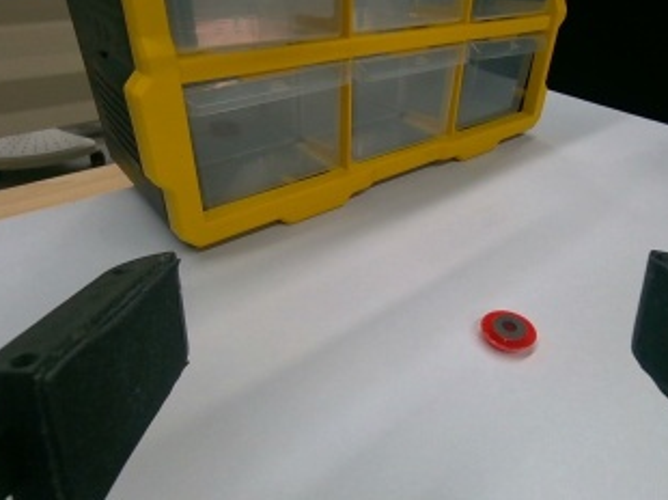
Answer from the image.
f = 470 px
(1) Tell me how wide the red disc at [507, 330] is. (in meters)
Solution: 0.029 m
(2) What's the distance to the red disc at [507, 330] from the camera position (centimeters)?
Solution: 25.1 cm
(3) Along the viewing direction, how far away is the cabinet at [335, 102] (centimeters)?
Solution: 33.0 cm
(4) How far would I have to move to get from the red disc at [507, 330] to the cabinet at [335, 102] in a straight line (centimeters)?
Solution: 19.2 cm
